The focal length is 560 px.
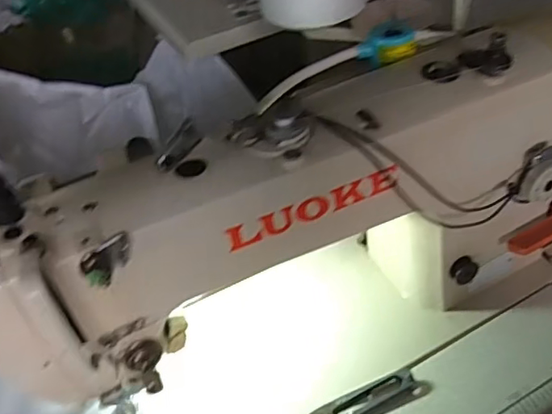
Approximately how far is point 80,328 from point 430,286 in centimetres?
29.5

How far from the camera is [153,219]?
13.48 inches

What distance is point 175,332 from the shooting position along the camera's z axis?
0.41 m

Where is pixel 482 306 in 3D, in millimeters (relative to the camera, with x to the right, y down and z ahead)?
(196, 94, 508)

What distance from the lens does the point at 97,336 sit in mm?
364

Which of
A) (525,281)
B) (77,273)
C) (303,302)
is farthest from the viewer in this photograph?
(303,302)

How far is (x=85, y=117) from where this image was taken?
4.848ft

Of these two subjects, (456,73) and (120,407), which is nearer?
(456,73)

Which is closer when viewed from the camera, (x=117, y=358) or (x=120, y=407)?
(x=117, y=358)

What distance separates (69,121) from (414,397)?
1.24m

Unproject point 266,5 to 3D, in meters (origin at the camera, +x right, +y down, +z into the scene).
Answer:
(-0.012, -0.303, 0.842)

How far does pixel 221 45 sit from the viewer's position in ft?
3.50

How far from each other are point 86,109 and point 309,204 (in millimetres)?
1231

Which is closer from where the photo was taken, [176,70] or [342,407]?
[342,407]

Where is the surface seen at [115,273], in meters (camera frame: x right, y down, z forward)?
(-0.092, 0.039, 0.340)

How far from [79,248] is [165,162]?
0.247 ft

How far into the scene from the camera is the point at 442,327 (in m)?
0.51

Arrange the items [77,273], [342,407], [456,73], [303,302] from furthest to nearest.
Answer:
[303,302]
[342,407]
[456,73]
[77,273]

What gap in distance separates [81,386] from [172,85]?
44.81 inches

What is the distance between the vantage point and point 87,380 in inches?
14.90

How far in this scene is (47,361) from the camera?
1.185 feet

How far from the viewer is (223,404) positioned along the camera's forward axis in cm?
49.7

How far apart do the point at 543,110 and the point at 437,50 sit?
0.331 feet
